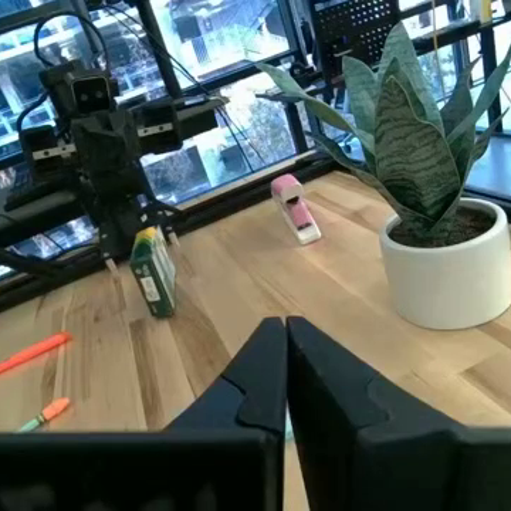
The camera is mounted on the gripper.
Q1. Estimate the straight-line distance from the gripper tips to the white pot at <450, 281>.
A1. approx 27.3 centimetres

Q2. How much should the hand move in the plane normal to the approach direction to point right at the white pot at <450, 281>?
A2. 14.1 centimetres right, then 8.1 centimetres down

